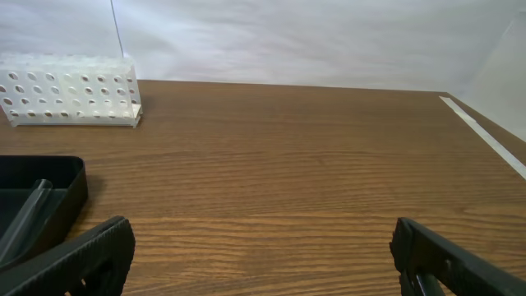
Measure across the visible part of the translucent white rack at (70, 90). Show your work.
Physical size: about 10.3 cm
Opposite edges: (70, 124), (71, 55)
Apparent size = sqrt((71 - 70)^2 + (124 - 55)^2) = 69 px
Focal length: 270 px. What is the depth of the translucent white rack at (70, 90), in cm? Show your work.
Depth = focal length * physical size / apparent size = 270 * 10.3 / 69 = 40.3 cm
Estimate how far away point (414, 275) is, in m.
0.081
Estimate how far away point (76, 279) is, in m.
0.069
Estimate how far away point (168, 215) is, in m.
0.292
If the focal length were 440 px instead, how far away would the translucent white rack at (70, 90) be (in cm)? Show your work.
Depth = focal length * physical size / apparent size = 440 * 10.3 / 69 = 65.7 cm
